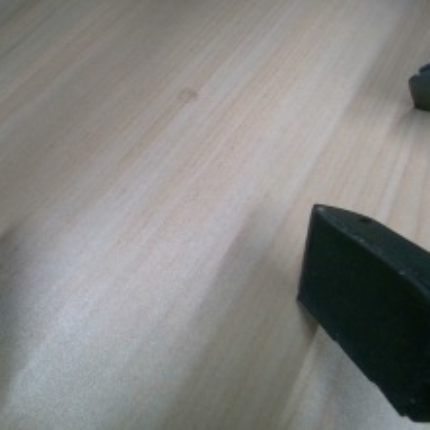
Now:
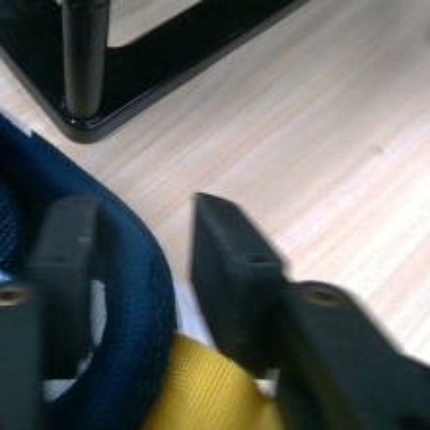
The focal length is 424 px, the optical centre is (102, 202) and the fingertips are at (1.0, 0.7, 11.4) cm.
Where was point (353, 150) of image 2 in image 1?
[151, 104]
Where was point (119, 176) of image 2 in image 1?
out of view
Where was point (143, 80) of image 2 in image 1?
out of view
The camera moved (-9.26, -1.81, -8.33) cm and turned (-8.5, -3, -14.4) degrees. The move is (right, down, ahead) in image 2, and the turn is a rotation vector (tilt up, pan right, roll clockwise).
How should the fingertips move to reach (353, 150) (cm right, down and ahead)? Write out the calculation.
Same point in image 1: (151, 104)
Lens distortion: small
With the camera's turn undone = (151, 104) rotated by (8.5, 3, 14.4) degrees = (208, 54)
Shift in x = 208 − 353 = -145 px
Pixels from centre = 208 − 102 = 106 px
Depth = (focal length × move right − pixels from centre × move ahead) ÷ shift = (424 × (-9.26) − 106 × (-8.33)) ÷ (-145) = (-3926.24 − (-882.98)) ÷ (-145) = -3043.26 ÷ (-145) = 21.0 cm
Right of the camera ≈ 12.6 cm
Down from the camera ≈ -2.6 cm
Offset = (right, down, depth) − fingertips = (12.6, -2.6, 21.0) − (1.0, 0.7, 11.4) = (11.6, -3.3, 9.6) cm
Would the fingertips close on that exact spot? no
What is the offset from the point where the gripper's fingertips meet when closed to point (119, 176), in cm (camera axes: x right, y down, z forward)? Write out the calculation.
Same point in image 1: out of view, so can't triangulate
Depth by eye ≈ 19.5 cm
Right of the camera = (x − centre x) × depth ÷ focal length = (119 − 102) × 19.5 ÷ 424 = 0.8 cm
Down from the camera = (y − centre y) × depth ÷ focal length = (176 − 202) × 19.5 ÷ 424 = -1.2 cm
Offset = (right, down, depth) − fingertips = (0.8, -1.2, 19.5) − (1.0, 0.7, 11.4) = (-0.2, -1.9, 8.1) cm
Would the fingertips close on that exact spot? no
